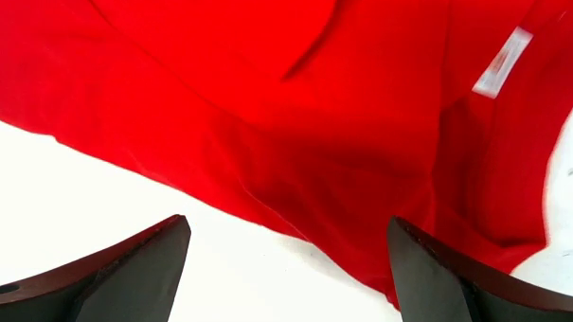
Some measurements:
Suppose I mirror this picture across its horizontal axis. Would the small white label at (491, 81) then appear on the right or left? right
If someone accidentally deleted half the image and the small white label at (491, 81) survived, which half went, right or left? left
